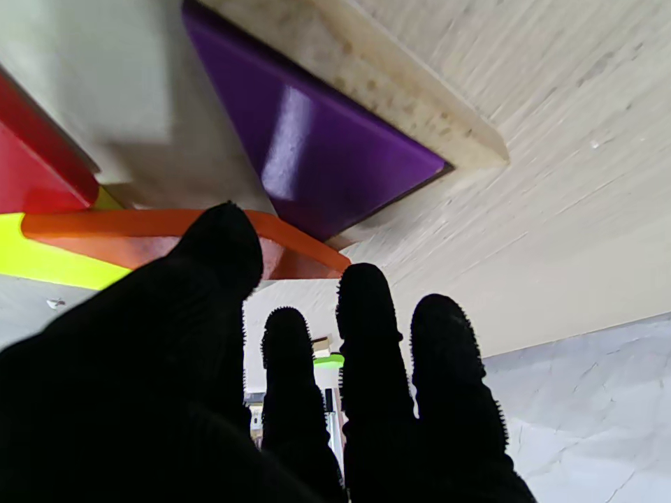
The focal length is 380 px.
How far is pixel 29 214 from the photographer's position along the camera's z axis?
0.333ft

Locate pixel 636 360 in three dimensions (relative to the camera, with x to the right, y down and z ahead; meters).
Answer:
(0.309, 0.113, 0.407)

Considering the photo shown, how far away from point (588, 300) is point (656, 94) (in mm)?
210

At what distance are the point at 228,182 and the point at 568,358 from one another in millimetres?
500

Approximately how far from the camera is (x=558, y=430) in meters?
0.47

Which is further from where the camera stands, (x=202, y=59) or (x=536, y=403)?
(x=536, y=403)

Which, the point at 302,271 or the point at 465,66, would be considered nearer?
the point at 465,66

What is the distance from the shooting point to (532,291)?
0.805 ft

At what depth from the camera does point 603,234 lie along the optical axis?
0.17 metres

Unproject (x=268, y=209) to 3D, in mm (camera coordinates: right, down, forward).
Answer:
(-23, -14, 128)

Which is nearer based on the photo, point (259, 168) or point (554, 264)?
point (259, 168)

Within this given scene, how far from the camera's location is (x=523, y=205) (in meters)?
0.15

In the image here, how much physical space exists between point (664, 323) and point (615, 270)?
246 mm

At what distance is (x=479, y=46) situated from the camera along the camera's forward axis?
3.28 inches

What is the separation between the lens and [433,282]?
22.1 centimetres

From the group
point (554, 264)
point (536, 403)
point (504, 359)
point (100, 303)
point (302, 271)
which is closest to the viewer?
point (100, 303)

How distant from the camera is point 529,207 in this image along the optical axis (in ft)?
0.49

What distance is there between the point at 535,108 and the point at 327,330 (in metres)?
0.24

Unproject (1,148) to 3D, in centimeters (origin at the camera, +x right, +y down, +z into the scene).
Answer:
(-7.2, -2.2, 7.7)

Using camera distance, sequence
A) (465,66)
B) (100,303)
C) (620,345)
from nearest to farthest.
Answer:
(100,303) → (465,66) → (620,345)

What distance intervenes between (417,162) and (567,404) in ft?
1.63

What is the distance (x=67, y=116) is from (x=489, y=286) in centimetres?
21.8

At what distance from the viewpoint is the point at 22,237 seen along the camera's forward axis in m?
0.11
